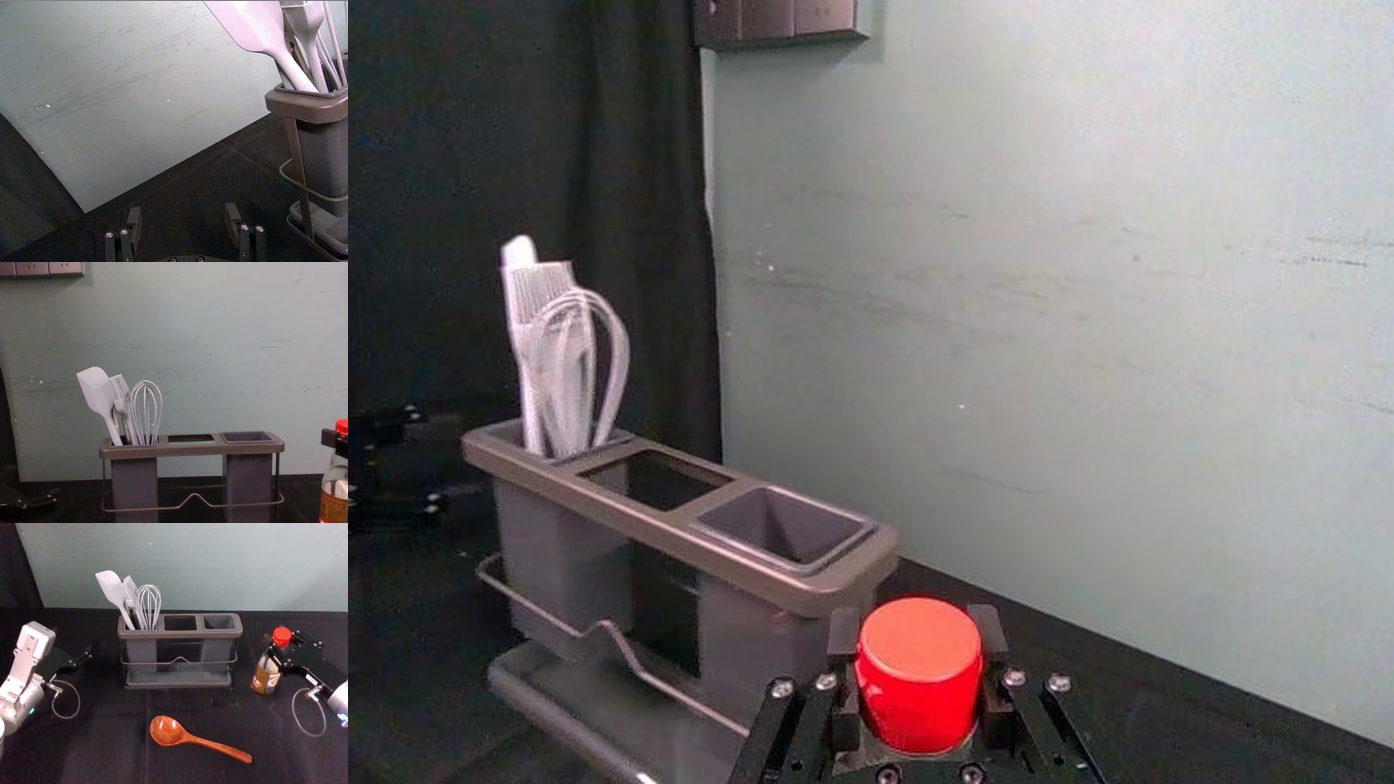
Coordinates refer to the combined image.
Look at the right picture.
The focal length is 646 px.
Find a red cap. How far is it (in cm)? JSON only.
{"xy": [920, 667], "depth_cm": 12.9}
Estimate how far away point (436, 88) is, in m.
0.731
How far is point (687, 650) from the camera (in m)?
0.441
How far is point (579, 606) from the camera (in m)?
0.338
